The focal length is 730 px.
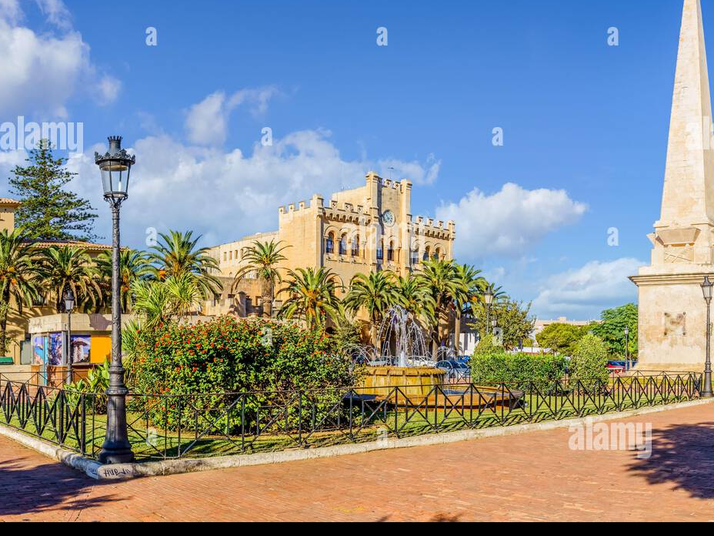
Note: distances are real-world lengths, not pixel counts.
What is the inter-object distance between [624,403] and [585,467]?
9582mm

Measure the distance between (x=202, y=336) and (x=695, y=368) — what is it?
17.7 meters

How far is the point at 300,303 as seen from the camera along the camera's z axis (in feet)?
185

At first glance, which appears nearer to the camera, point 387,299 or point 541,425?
point 541,425

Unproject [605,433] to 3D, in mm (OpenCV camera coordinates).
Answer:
(4839, 3210, 13985)

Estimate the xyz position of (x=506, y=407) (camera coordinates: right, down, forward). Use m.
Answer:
(3.86, 3.61, 18.66)

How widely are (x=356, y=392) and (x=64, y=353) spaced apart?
1289 centimetres

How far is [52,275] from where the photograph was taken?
46.9 m

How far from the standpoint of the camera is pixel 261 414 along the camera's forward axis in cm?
1334

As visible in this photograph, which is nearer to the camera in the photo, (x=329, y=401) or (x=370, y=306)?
(x=329, y=401)

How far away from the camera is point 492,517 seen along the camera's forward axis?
728cm

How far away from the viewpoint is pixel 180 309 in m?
23.3

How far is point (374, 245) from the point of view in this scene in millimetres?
70064

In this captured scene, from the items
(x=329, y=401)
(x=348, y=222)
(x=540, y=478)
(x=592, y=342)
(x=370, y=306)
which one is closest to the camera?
(x=540, y=478)

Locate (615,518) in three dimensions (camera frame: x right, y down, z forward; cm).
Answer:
(257, 249, 713)

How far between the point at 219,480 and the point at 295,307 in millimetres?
47056

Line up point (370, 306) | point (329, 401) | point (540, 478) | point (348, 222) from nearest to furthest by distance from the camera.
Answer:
point (540, 478) → point (329, 401) → point (370, 306) → point (348, 222)

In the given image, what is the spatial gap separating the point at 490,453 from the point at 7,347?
4304 centimetres

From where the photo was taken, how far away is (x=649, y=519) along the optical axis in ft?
23.3

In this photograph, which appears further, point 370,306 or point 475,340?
point 475,340

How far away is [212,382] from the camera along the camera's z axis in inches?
509

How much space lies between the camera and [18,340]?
48293mm
